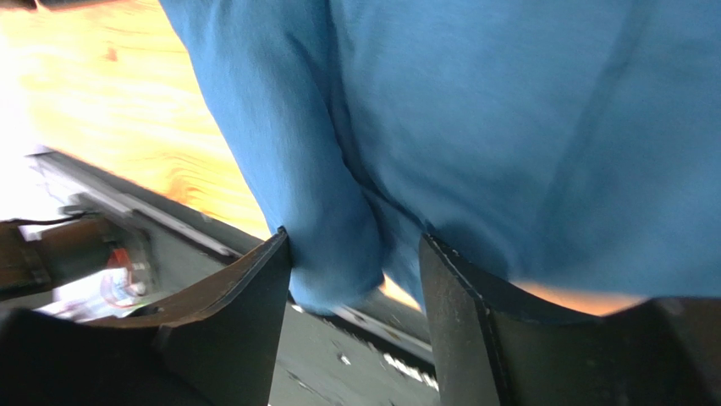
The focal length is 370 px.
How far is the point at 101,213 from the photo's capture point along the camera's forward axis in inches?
16.41

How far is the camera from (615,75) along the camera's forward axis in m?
0.104

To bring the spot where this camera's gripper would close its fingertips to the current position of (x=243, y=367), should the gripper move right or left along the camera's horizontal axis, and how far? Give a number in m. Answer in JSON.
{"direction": "left", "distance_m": 0.028}

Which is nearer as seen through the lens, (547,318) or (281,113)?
(547,318)

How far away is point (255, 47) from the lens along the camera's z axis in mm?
137

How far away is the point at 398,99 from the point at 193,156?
0.610 feet

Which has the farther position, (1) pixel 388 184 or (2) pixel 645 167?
(1) pixel 388 184

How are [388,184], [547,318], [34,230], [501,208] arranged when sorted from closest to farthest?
[547,318]
[501,208]
[388,184]
[34,230]

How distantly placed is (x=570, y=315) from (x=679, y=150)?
0.068m

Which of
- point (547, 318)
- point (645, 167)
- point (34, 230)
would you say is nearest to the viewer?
point (547, 318)

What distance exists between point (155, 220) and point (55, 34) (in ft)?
0.718

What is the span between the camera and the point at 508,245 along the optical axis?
0.442 feet

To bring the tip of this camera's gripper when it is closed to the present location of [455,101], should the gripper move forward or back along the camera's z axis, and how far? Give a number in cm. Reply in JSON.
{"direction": "back", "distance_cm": 1.9}

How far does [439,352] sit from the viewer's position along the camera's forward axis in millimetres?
115

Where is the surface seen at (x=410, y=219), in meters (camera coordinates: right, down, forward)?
(0.023, 0.008, 0.154)

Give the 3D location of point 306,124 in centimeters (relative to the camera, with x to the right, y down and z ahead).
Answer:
(-1.9, -3.0, 14.2)

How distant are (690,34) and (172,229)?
36.2cm

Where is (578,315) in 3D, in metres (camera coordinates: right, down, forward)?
(0.044, 0.022, 0.071)

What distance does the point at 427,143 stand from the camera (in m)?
0.142

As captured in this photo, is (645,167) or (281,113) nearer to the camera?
(645,167)

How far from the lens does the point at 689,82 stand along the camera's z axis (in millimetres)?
95

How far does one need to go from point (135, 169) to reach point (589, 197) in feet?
1.197

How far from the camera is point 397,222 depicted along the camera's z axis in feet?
0.521

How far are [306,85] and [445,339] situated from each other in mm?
104

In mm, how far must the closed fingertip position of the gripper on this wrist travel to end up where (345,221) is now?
10

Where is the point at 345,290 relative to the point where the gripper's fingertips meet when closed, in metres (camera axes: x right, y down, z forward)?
(-0.004, 0.020, 0.005)

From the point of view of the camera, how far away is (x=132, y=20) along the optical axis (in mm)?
264
